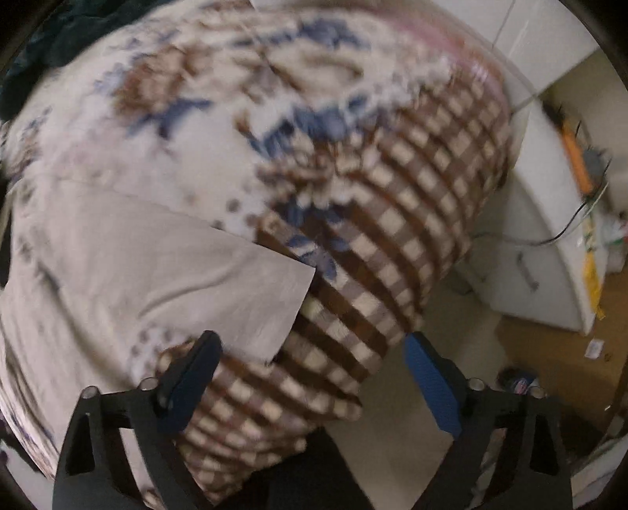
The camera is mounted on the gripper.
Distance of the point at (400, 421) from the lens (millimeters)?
560
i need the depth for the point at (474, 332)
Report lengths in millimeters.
621
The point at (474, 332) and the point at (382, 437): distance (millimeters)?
438
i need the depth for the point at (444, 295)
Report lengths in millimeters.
630
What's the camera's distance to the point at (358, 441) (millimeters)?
547
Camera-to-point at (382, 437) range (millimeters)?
552
